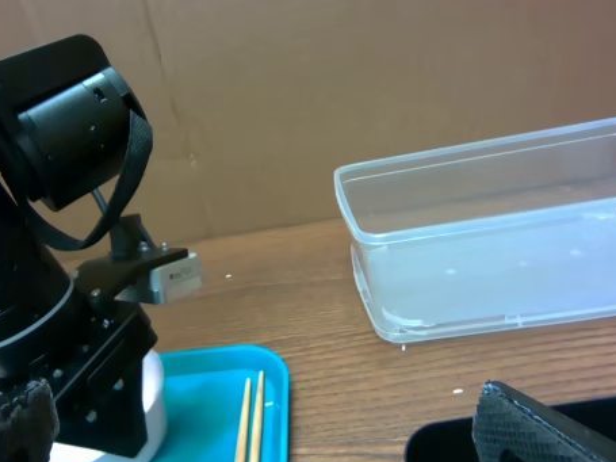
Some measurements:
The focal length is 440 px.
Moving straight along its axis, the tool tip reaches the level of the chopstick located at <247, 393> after 20 cm.
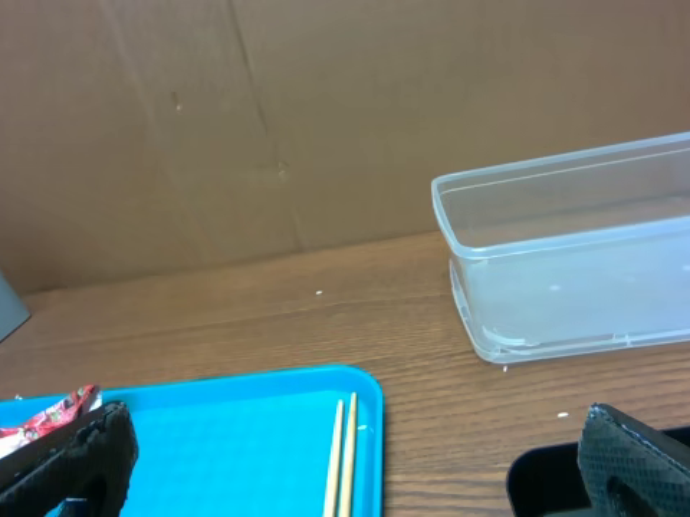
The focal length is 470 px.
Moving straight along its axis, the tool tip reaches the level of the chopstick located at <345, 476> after 14 cm.
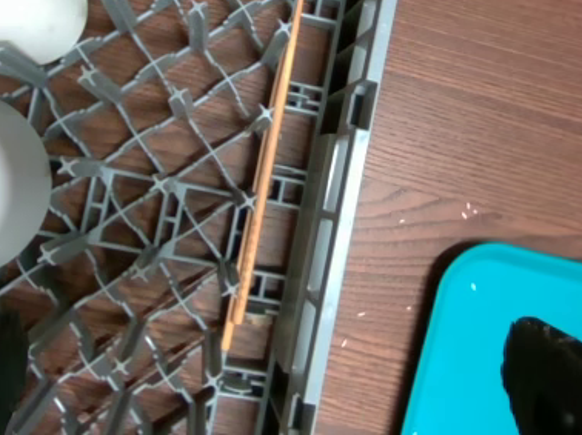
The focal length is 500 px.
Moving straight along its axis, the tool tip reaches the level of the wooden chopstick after 25 cm.
